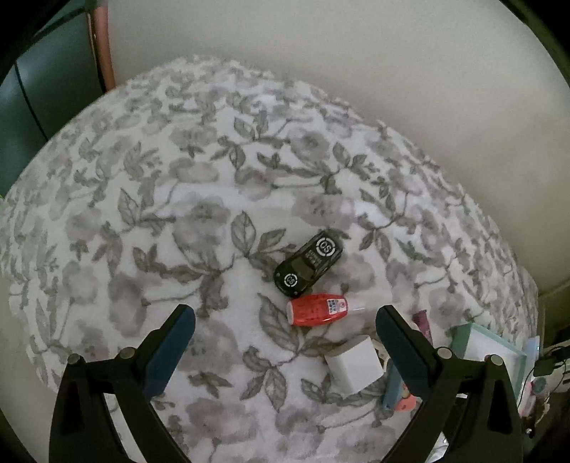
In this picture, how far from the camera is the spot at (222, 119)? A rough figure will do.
approximately 0.29 metres
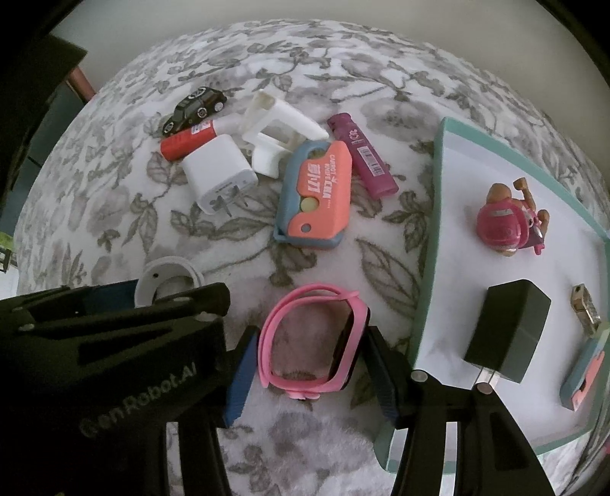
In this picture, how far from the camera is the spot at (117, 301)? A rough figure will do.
approximately 0.10 metres
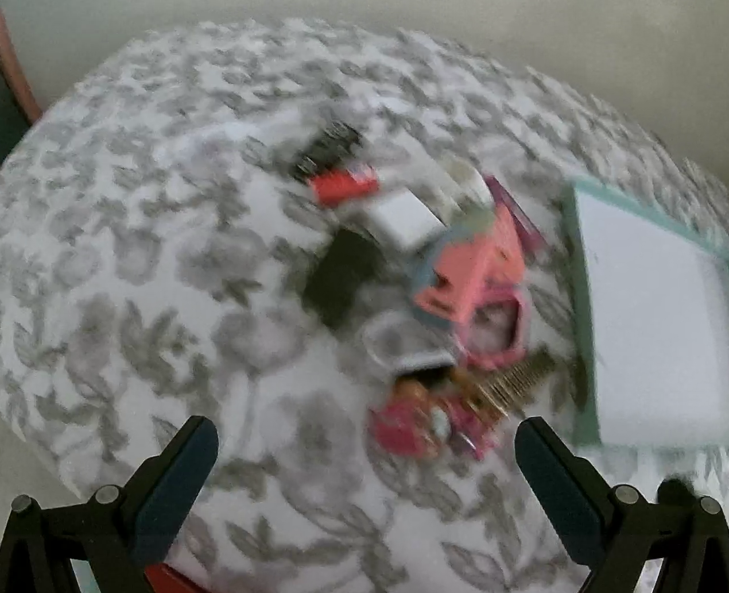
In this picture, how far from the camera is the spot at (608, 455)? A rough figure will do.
approximately 0.20 metres
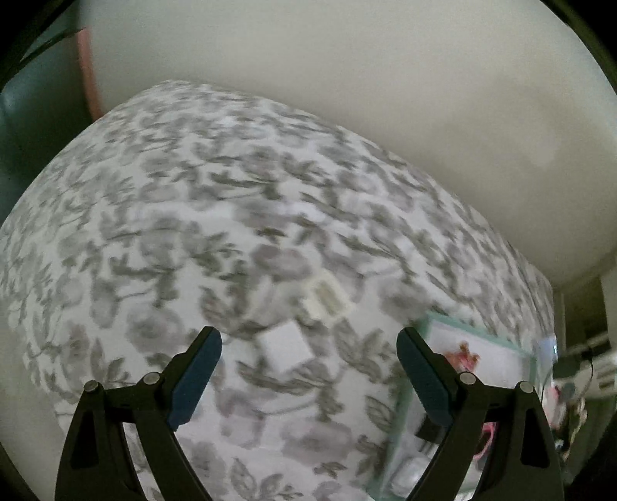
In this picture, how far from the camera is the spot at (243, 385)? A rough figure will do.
approximately 0.21 metres
